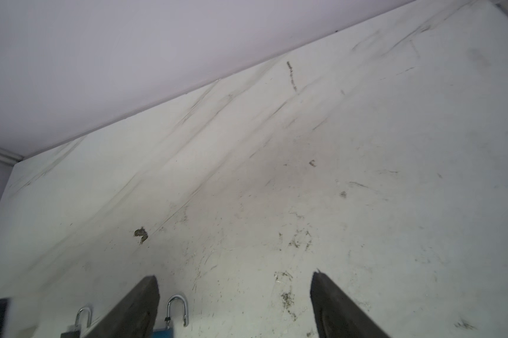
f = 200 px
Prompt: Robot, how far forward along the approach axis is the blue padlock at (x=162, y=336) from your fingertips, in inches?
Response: 3.1

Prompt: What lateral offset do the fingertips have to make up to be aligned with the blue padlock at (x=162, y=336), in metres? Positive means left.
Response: 0.090

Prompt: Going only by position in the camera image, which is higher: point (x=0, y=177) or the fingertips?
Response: point (x=0, y=177)

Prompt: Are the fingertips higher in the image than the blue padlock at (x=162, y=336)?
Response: yes

